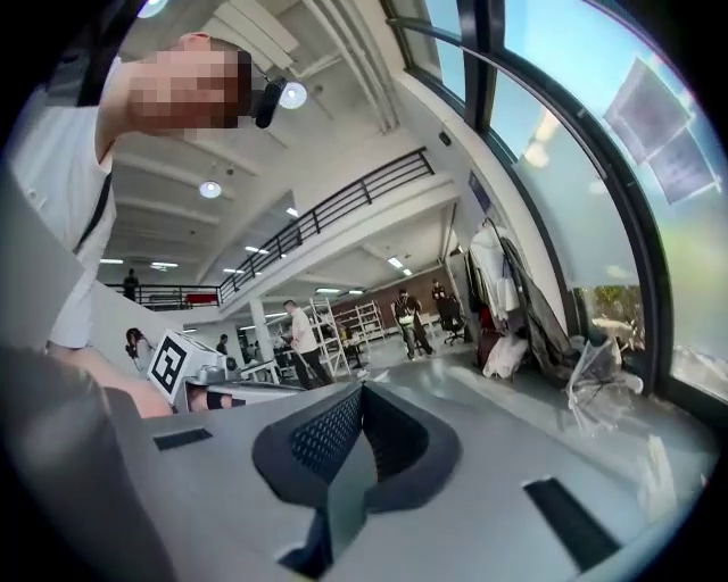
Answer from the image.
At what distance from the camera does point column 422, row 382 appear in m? approx. 2.16 m
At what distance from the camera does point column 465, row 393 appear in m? approx. 1.48 m
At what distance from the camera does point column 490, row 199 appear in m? approx. 1.57 m
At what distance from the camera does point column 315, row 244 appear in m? approx. 3.87 m
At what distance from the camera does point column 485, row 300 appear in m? approx. 1.63 m
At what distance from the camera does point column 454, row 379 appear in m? approx. 1.90 m
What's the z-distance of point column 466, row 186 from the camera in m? approx. 2.07 m
